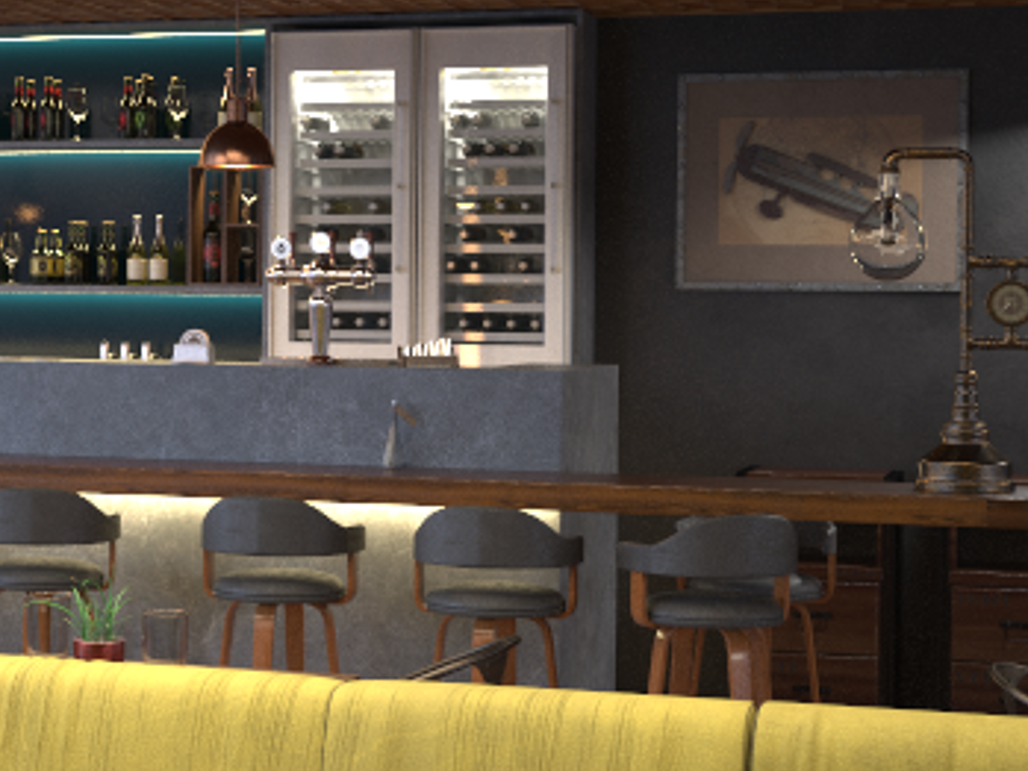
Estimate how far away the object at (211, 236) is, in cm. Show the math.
Edges: (212, 188), (212, 283)
Physical size ≈ 37.6 cm
Size in pixels = 283 − 188 = 95 px
Focal length ≈ 2610 px
Depth = focal length × physical size ÷ size in pixels = 2610 × 37.6 ÷ 95 = 1033.0 cm
